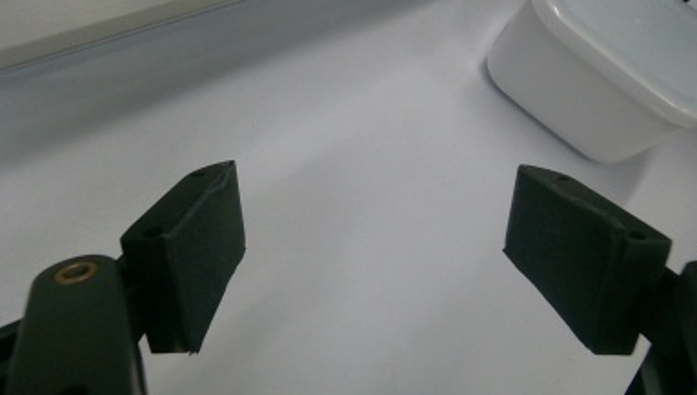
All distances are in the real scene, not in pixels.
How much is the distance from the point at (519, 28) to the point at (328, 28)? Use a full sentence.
The point at (328, 28) lies at a distance from the point at (519, 28) of about 11.6cm.
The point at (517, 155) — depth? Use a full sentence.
Along the camera's viewing axis, the point at (517, 155) is 24.8cm out.
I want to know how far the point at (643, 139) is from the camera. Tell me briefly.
The scene depth at the point at (643, 139) is 23.3cm.
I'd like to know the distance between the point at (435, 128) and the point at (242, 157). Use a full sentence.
As the crow flies, the point at (435, 128) to the point at (242, 157) is 11.5cm.
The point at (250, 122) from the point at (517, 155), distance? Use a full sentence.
The distance separating the point at (250, 122) and the point at (517, 155) is roughly 16.4cm.
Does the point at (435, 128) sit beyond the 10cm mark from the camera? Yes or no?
yes
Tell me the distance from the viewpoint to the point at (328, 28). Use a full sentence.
Seen from the camera, the point at (328, 28) lies at a depth of 24.6cm.
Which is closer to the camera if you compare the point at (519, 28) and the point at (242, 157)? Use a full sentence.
From the camera's viewpoint, the closer of the point at (519, 28) and the point at (242, 157) is the point at (242, 157).
